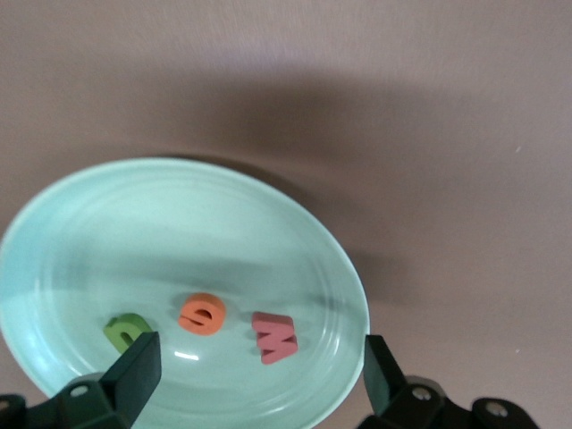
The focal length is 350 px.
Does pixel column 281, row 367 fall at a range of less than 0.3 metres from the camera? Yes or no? yes
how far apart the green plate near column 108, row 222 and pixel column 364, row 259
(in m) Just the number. 0.139
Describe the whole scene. A round, pale turquoise plate sits on a plain brownish surface, holding three colorful letter-shaped pieces in green, orange and pink-red. Two black gripper fingers reach in from the bottom edge of the view. Soft shadows fall across the surface beyond the plate.
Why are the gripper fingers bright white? They aren't white; they're black.
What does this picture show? A robot gripper's black fingers are at a light turquoise plate with three colorful letter-shaped pieces on it.
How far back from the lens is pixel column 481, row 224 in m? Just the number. 0.183
